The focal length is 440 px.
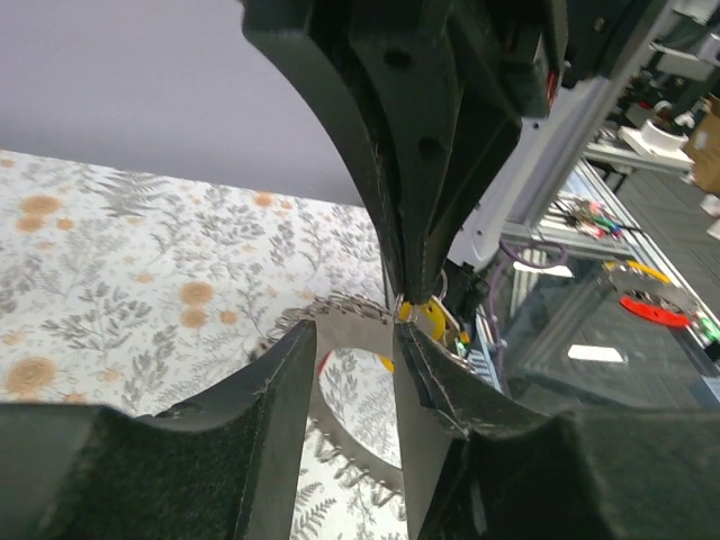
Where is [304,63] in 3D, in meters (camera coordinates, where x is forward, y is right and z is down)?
(0.101, -0.014, -0.049)

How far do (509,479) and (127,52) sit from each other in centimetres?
75.4

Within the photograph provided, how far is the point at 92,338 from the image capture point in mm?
461

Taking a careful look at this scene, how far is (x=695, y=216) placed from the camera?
318.0 centimetres

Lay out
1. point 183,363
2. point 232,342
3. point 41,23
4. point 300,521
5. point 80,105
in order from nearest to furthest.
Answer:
point 300,521 < point 183,363 < point 232,342 < point 41,23 < point 80,105

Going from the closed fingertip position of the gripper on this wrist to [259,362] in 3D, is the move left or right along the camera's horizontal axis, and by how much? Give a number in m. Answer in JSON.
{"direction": "left", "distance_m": 0.020}

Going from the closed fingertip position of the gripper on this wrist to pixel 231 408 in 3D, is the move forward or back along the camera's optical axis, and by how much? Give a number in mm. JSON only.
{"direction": "back", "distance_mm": 74}

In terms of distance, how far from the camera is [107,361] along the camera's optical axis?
1.462ft

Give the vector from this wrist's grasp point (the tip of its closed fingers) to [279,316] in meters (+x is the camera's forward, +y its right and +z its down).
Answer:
(0.390, -0.099, 0.032)

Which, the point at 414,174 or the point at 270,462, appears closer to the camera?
the point at 270,462

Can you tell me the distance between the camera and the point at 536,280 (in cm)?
71.4

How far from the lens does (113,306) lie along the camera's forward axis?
0.49 m

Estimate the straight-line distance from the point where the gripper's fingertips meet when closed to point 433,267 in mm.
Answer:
43

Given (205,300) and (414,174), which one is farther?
(205,300)

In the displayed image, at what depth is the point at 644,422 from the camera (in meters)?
0.03

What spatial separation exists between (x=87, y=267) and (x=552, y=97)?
55.6 cm

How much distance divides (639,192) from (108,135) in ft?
11.81

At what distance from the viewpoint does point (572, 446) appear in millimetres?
33

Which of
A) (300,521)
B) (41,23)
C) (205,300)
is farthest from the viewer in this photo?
(41,23)

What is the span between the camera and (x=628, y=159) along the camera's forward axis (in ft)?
3.93

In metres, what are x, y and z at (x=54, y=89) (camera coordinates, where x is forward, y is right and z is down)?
(0.648, -0.462, -0.280)

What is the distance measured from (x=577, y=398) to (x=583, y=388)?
0.075ft

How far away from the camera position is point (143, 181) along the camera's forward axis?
26.63 inches

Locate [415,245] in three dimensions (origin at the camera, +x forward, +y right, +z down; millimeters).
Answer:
(151, 18, -10)

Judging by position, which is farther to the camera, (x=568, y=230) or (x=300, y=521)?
(x=568, y=230)

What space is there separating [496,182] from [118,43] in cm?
57.0

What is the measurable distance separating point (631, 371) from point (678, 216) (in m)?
3.19
